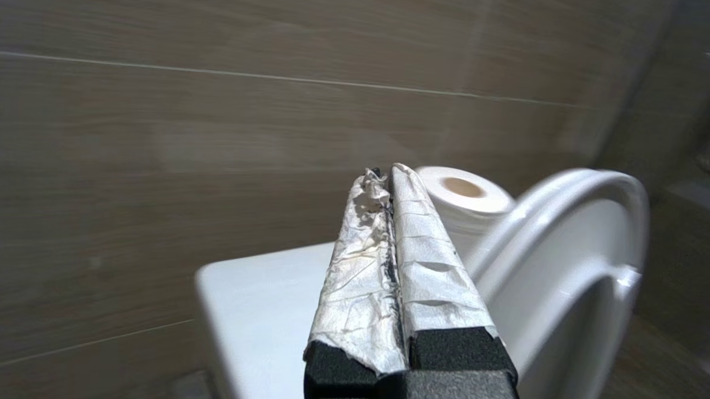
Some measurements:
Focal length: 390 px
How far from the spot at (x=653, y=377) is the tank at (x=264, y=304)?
Around 78.0 cm
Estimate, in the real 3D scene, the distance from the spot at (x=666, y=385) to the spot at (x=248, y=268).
Around 79.0 cm
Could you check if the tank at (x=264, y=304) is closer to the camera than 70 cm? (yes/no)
Yes
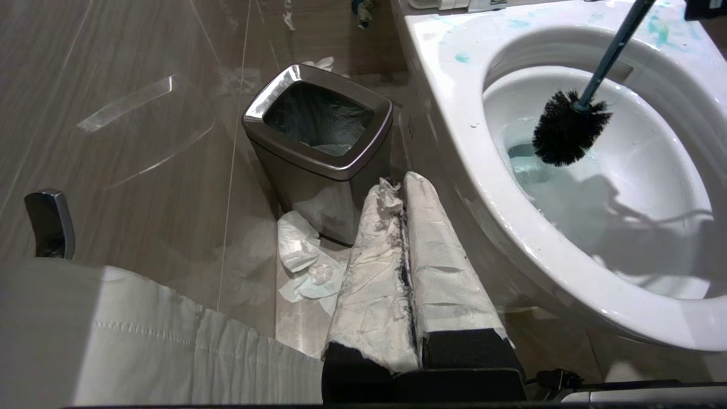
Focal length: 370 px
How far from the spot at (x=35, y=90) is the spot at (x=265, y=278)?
Around 55.5 cm
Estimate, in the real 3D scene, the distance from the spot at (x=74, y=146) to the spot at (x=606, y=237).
Around 65.1 cm
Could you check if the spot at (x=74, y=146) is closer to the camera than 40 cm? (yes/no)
Yes
